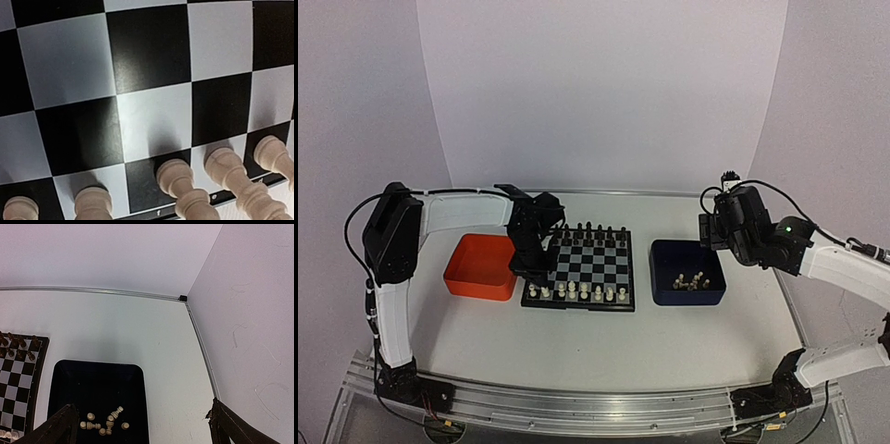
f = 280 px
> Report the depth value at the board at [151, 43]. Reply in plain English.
Looking through the camera, the board at [151, 43] is about 4.1 in away.
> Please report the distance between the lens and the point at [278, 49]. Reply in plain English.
From where the picture was taken, the point at [278, 49] is about 4.8 in away.
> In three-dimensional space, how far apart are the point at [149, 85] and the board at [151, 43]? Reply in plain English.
distance from the point at [149, 85] to the board at [151, 43] is roughly 0.7 in
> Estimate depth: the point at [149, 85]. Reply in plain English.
Looking through the camera, the point at [149, 85] is about 4.3 in away.
